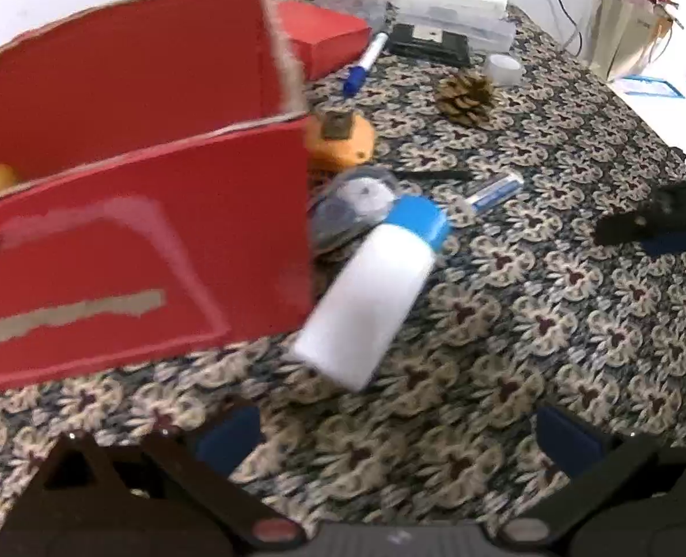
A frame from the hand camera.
What depth would a depth sensor at the camera report for pixel (221, 391) (millimeters)? Answer in a sentence.
Answer:
The depth of pixel (221, 391) is 207 mm.
Please give distance of pixel (394, 38) from pixel (136, 187). In millimeters, please. Tell me briefly.
Answer:
Straight-line distance, pixel (394, 38) to pixel (136, 187): 385 mm.
Estimate the distance that separates the blue cap at (419, 220) and the open red cardboard box at (118, 229). In millimeters, please. Answer in a sentence.
Answer:
Going straight from the blue cap at (419, 220) to the open red cardboard box at (118, 229) covers 168 mm.
For this image, is the camera closer to the blue cap at (419, 220) or not, when compared with the open red cardboard box at (118, 229)? Write 1 for yes and 0 for no.
Answer:
0
Pixel (434, 101) further away than pixel (482, 389)? Write 1 for yes and 0 for no.
Answer:
1
Estimate the distance that separates pixel (482, 389) and pixel (630, 129). In millimeters, please. Answer in a sentence.
Answer:
Measured in 3D, the distance from pixel (482, 389) to pixel (630, 129) is 369 mm.
How far back from the lens is pixel (630, 129) (millimeters)? Answer in a sentence.
Answer:
The camera sees pixel (630, 129) at a depth of 375 mm.
